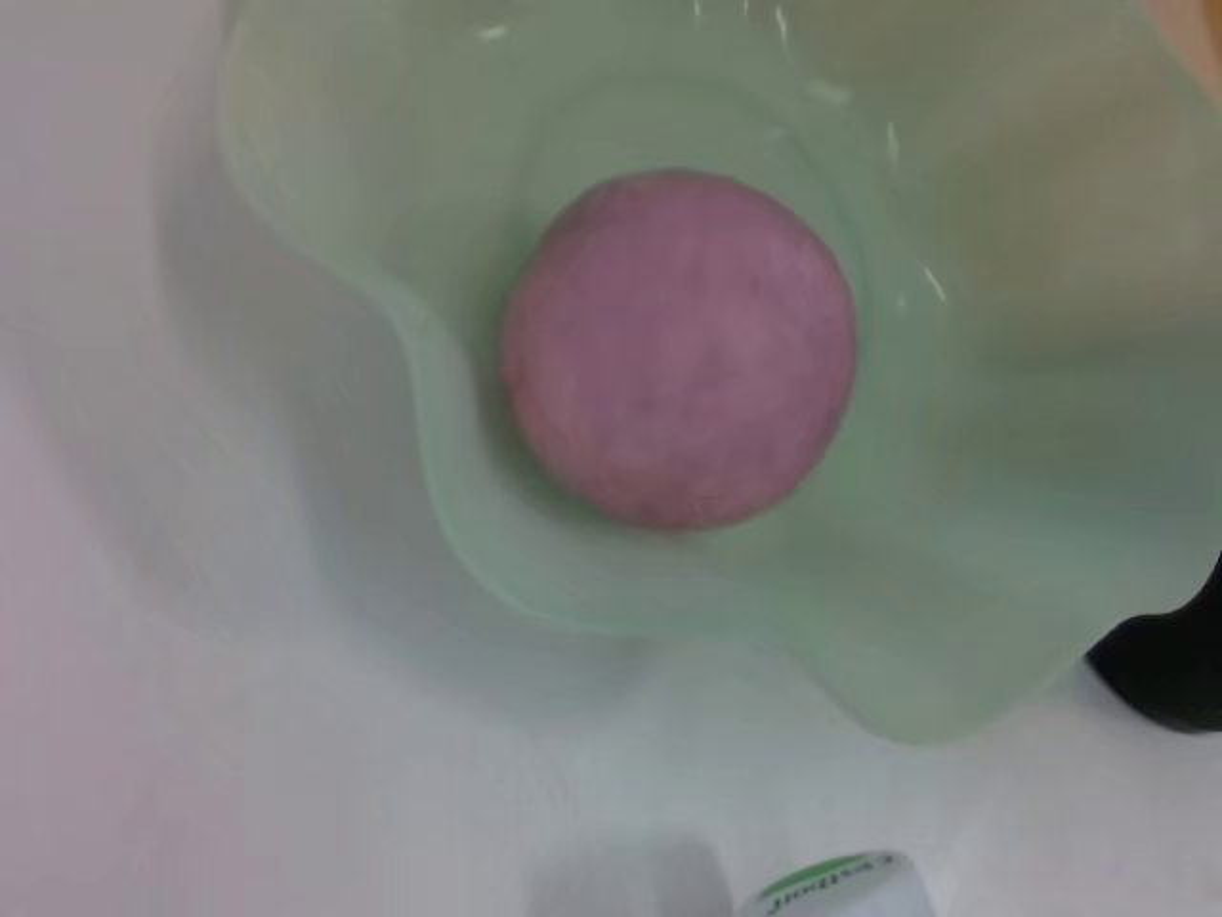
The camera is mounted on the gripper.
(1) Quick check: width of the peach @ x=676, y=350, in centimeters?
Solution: 6.1 centimeters.
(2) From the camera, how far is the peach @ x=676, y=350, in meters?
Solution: 0.184 meters.
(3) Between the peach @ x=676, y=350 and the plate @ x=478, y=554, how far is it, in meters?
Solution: 0.046 meters.
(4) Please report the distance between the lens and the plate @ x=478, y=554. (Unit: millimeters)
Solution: 168 millimeters.
